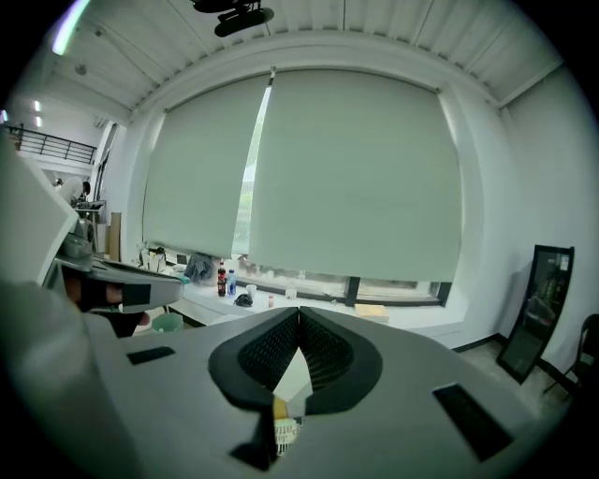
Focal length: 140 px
[request] Given 70 centimeters, is the spot at pixel (178, 163) nearer the camera than that?
1. No 2. Yes
[reply] 1.
[request] Estimate the distance between the camera and the spot at pixel (199, 267).
1. 98.6 centimeters 2. 165.9 centimeters
[reply] 1.
[request] For this image, determine the depth of the spot at pixel (415, 245).
1. 40.4 centimeters 2. 57.8 centimeters 3. 28.2 centimeters 4. 82.8 centimeters
[reply] 4.
[request] What's the distance from my viewpoint to the spot at pixel (417, 258)?
1. 46.9 centimeters 2. 146.4 centimeters 3. 82.9 centimeters 4. 258.6 centimeters
[reply] 3.
[request] Report the point-to-point distance between the spot at pixel (199, 267) and the spot at pixel (415, 245).
1. 163.2 centimeters 2. 1576.9 centimeters 3. 740.3 centimeters 4. 347.6 centimeters
[reply] 1.
[request] How far does the spot at pixel (273, 283) lie from the point of view of this shot?
1. 123.3 centimeters 2. 267.0 centimeters
[reply] 1.
[request] how far apart the spot at pixel (417, 258) and the spot at pixel (258, 293)
1. 33.0 centimeters 2. 17.0 centimeters 3. 64.0 centimeters 4. 124.2 centimeters
[reply] 4.
